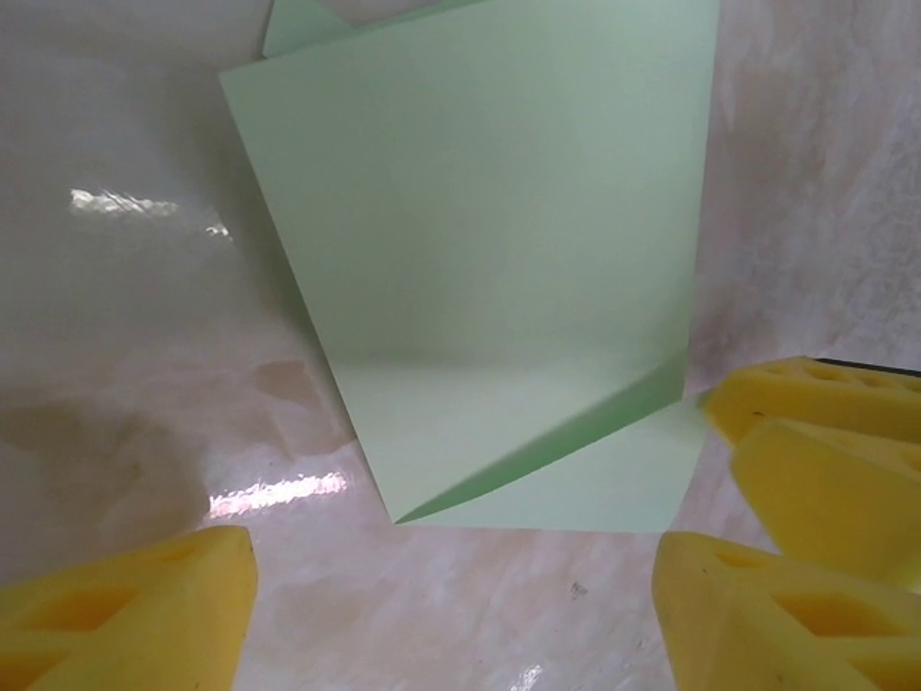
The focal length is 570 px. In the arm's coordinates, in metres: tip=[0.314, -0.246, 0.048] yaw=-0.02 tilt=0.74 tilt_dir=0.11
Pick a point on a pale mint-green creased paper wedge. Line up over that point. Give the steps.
Pale mint-green creased paper wedge: pixel (481, 172)
Where the gripper would land: (343, 469)
Offset right in the image ≈ 0.036 m
Offset up in the image ≈ 0.058 m
Image right, in the arm's axes = (cos(yaw), sin(yaw)) = (cos(-0.02), sin(-0.02)) = (1.000, -0.020)
Image up, in the arm's axes = (-sin(yaw), cos(yaw)) = (0.020, 1.000)
Move = offset right × image right + offset up × image up = 0.036 × (1.000, -0.020) + 0.058 × (0.020, 1.000) = (0.037, 0.057) m
Target = tip + move = (0.314, -0.246) + (0.037, 0.057) = (0.351, -0.189) m
Length of the move = √(0.037² + 0.057²) = 0.068 m
Lined up already (within 0.02 m)? 0.068 ≥ 0.02, so no
